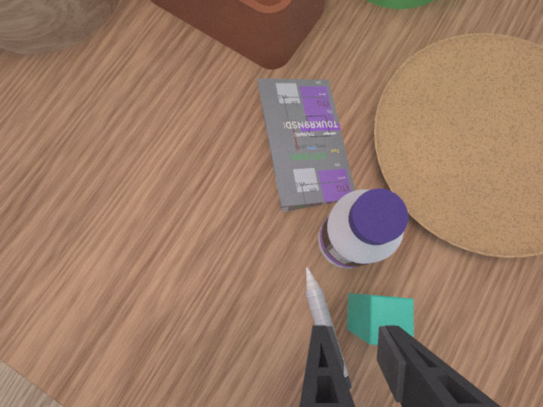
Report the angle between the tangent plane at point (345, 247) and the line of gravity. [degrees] 25 deg
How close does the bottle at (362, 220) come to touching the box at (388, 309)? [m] 0.019 m
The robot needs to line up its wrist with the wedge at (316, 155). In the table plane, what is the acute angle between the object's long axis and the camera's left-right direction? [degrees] 80 deg
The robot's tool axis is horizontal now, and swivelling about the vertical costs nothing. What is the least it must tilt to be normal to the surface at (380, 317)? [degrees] 90 deg
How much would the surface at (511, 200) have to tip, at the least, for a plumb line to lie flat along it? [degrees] 90 deg
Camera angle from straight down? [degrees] 13 deg
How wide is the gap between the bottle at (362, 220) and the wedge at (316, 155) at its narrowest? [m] 0.010 m
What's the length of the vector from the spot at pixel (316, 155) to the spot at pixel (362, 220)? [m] 0.125 m
